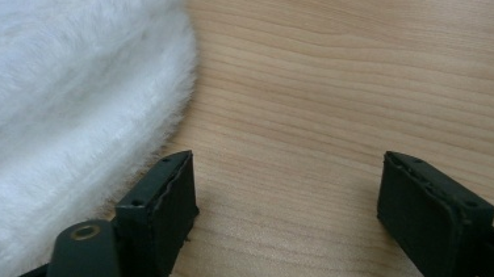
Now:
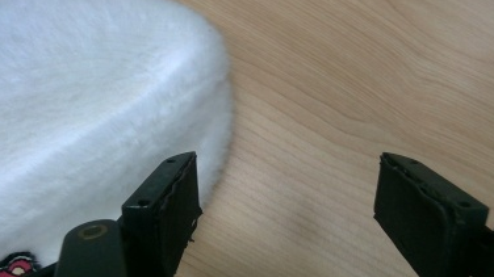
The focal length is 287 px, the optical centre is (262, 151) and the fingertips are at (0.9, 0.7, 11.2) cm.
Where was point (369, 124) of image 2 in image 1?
[346, 34]
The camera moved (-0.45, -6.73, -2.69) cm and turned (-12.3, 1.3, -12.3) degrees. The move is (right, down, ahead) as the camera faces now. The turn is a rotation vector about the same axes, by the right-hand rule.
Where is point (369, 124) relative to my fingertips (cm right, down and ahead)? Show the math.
Match in image 1: (346, 34)
Lens distortion: small
With the camera's turn undone = (346, 34) rotated by (12.3, -1.3, 12.3) degrees = (380, -21)
Shift in y = -21 - 124 = -145 px
Pixels from centre = -21 - 151 = -172 px
Depth = (focal length · move down - pixels from centre · move ahead) / shift = (287 · (-6.73) - (-172) · (-2.69)) / (-145) = (-1931.51 - 462.68) / (-145) = -2394.19 / (-145) = 16.5 cm
Right of the camera = (x - centre x) · depth / focal length = (369 - 262) · 16.5 / 287 = 6.2 cm
Down from the camera = (y - centre y) · depth / focal length = (124 - 151) · 16.5 / 287 = -1.6 cm
From the fingertips = (right, down, depth) - fingertips = (6.2, -1.6, 16.5) - (0.9, 0.7, 11.2) = (5.3, -2.3, 5.3) cm
Between the fingers? no
